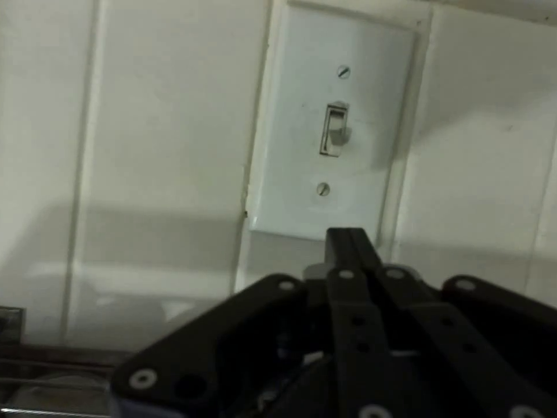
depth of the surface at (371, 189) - 23 cm
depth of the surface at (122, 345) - 22 cm
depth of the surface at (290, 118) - 22 cm
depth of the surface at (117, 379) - 8 cm
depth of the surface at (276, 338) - 12 cm
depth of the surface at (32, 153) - 20 cm
